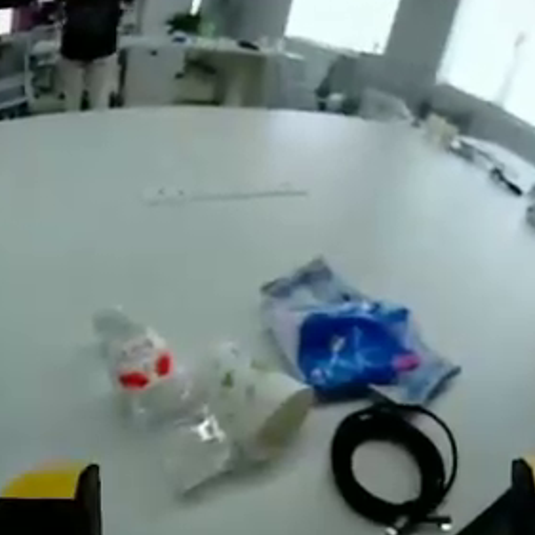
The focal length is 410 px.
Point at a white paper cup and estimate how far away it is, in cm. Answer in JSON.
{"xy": [259, 406], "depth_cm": 27.8}
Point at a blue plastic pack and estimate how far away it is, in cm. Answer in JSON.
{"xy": [349, 341], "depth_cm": 39.3}
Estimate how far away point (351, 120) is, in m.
1.334
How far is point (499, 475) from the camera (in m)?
0.328
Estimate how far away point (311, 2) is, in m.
3.532
